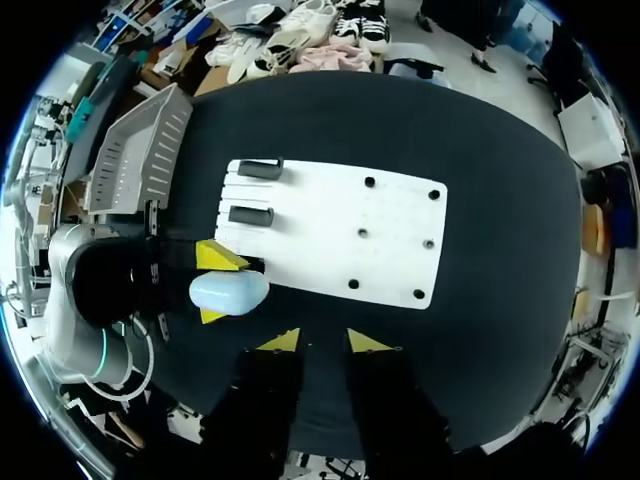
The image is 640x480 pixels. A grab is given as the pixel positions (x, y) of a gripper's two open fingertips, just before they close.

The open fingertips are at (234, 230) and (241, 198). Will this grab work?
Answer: Yes

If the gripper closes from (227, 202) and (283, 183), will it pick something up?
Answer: No

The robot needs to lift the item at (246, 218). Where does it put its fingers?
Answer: [[255, 233], [260, 201]]

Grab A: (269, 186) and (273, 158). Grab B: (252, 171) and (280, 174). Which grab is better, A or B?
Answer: A

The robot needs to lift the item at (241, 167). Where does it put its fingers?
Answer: [[262, 187], [268, 157]]

